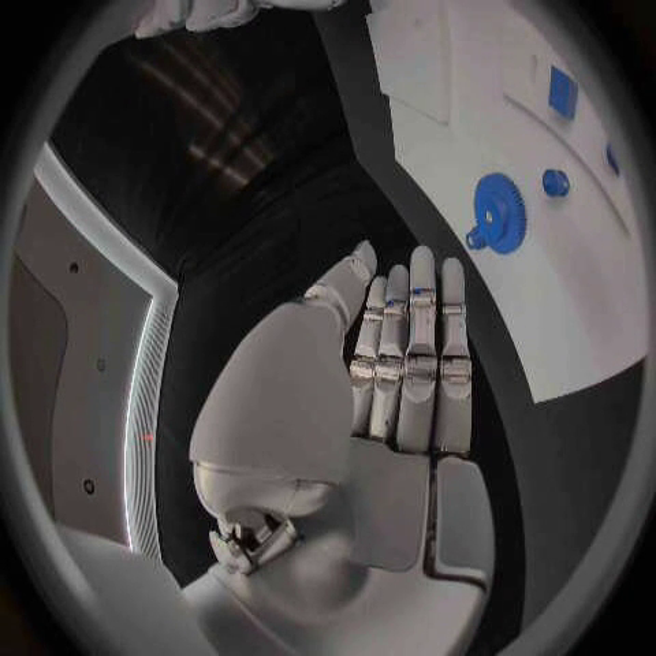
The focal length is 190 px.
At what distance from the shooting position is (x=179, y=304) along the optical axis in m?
1.283

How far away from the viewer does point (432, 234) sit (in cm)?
28.4

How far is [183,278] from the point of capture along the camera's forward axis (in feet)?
4.426

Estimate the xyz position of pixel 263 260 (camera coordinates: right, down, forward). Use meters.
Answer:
(-0.413, -0.330, 1.066)

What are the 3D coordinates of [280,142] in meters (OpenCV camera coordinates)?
(-0.305, -0.907, 0.902)

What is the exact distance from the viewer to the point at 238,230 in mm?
1255

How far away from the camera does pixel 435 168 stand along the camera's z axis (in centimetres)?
18.9

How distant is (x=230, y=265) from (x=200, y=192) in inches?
18.89

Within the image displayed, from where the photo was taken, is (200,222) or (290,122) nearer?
(290,122)

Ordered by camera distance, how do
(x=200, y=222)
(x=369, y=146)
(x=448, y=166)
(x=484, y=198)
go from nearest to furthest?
(x=484, y=198) → (x=448, y=166) → (x=369, y=146) → (x=200, y=222)

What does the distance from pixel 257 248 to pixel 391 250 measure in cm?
82.4

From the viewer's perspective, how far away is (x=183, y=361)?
1093 millimetres

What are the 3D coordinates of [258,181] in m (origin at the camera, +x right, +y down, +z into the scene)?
(-0.480, -0.787, 1.047)

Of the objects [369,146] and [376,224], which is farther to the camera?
[376,224]

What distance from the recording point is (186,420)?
3.148 feet

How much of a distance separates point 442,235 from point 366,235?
2.242ft

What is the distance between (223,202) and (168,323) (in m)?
0.904

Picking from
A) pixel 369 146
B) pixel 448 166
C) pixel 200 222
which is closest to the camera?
pixel 448 166

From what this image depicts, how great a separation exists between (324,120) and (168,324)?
1.664 metres

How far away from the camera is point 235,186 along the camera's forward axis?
1019 mm

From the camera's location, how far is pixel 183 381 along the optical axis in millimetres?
1046

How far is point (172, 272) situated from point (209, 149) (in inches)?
36.81

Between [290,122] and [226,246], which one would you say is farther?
[226,246]
